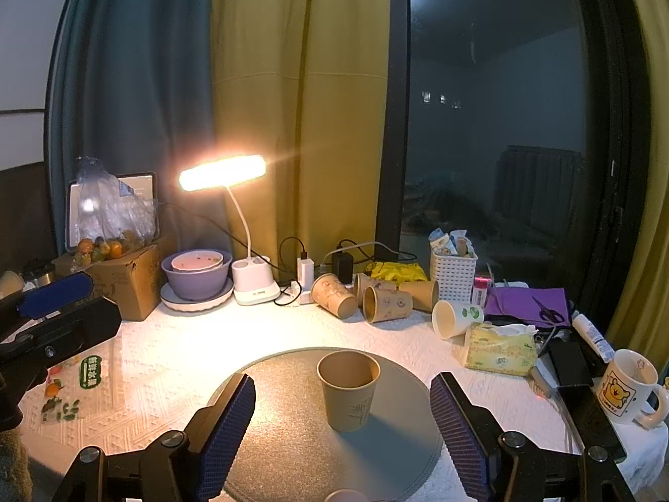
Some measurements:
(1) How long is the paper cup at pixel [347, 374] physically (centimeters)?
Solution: 9.7cm
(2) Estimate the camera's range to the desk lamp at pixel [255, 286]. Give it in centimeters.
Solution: 68.7cm
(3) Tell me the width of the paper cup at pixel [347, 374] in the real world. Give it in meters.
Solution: 0.059m
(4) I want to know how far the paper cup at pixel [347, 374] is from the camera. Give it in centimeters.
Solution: 37.7cm
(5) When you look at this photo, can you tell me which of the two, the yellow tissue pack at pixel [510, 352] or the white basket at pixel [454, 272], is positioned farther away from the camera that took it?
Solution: The white basket
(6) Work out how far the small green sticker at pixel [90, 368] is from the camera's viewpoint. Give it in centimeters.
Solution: 39.0cm
